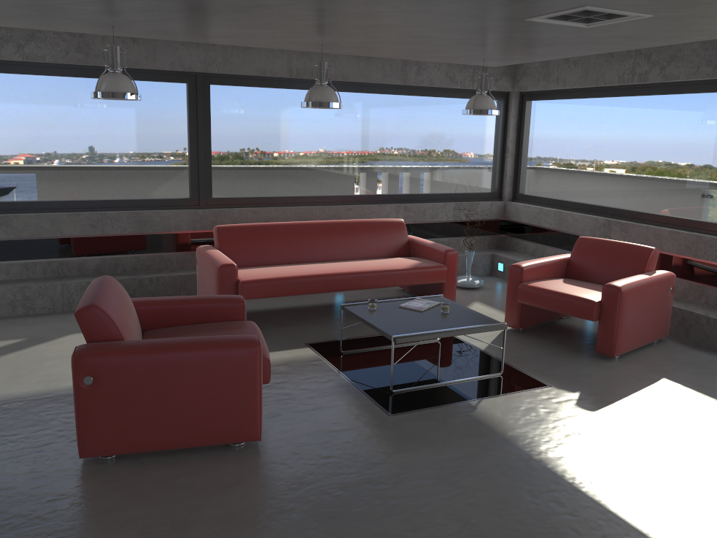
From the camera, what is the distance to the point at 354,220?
7.36 m

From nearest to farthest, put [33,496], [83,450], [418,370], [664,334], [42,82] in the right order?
[33,496] < [83,450] < [418,370] < [664,334] < [42,82]

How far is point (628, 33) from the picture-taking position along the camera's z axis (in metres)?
4.79

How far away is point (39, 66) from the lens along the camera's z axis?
643 centimetres

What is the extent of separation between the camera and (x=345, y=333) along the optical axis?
612 centimetres

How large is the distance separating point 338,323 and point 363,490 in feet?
10.0

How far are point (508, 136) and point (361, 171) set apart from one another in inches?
88.2

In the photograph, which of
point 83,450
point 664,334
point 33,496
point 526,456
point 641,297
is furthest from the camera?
point 664,334

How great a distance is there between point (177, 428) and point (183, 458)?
0.18 meters

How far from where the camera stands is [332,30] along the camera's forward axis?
503cm

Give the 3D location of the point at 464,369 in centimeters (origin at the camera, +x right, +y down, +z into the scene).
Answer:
(87, 82, 529)

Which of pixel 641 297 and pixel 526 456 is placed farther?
pixel 641 297

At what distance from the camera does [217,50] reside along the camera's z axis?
7030mm

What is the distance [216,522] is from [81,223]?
4.60 meters

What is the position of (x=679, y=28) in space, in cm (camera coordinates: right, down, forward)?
(226, -169, 454)

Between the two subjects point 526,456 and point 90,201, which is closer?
point 526,456

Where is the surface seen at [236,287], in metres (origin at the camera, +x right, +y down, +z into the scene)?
(-1.12, 0.17, 5.97)

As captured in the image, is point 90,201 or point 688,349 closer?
point 688,349

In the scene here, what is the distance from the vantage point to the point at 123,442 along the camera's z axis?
3.66 meters

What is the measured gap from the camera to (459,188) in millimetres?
8902

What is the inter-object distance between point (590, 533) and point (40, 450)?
10.1 feet

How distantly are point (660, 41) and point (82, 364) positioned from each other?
4854 mm

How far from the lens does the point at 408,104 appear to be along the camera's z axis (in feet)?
27.3
